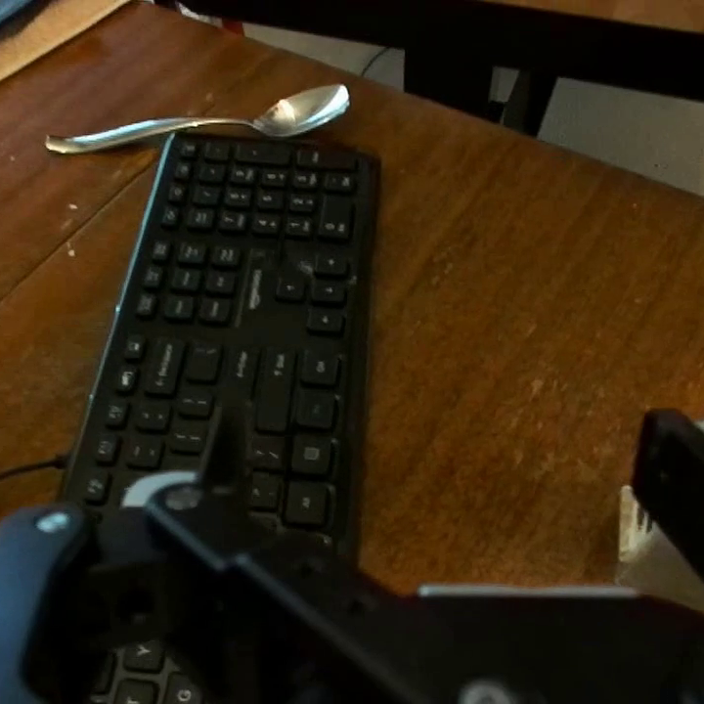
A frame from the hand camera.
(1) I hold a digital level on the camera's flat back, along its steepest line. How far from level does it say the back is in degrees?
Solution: 33
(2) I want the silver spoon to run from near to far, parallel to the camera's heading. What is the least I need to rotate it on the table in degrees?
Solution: 80
